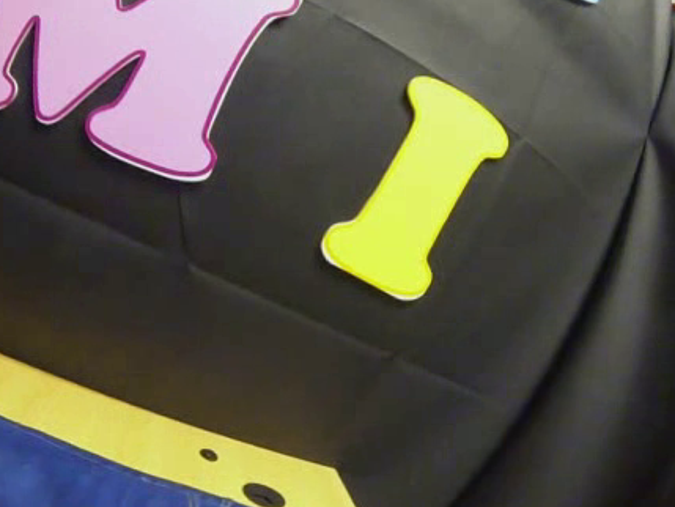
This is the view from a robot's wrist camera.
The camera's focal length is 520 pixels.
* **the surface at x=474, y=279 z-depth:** 26.0 in
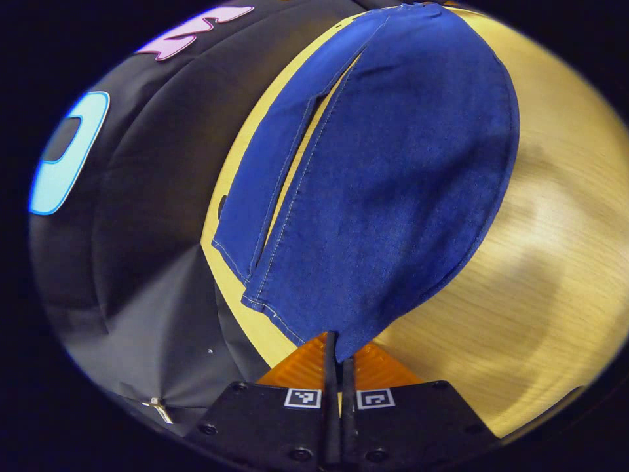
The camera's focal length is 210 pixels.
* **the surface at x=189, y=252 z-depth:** 19.5 in
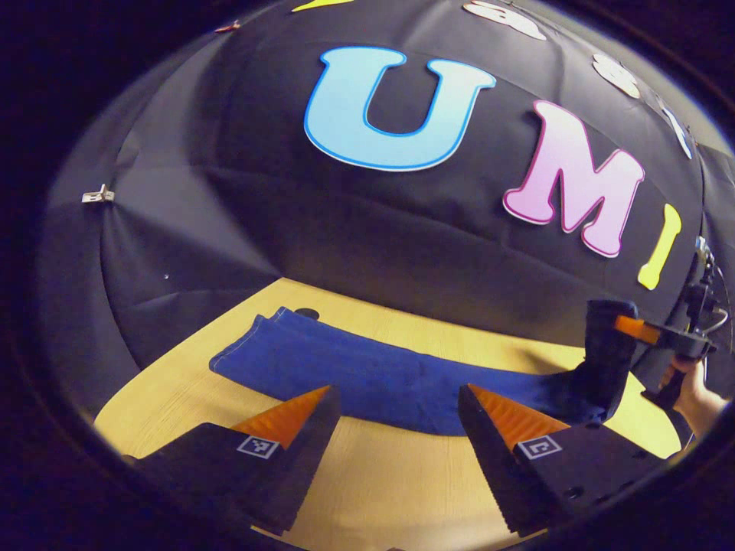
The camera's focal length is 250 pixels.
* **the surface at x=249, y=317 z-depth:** 17.7 in
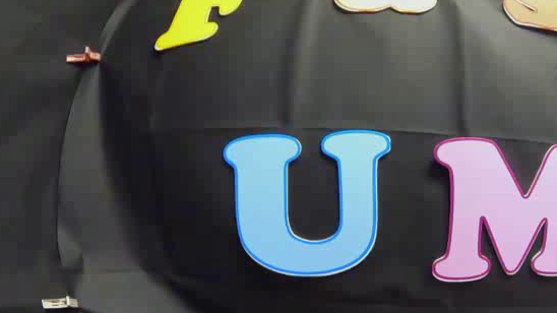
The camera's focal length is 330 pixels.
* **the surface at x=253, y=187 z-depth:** 25.0 in
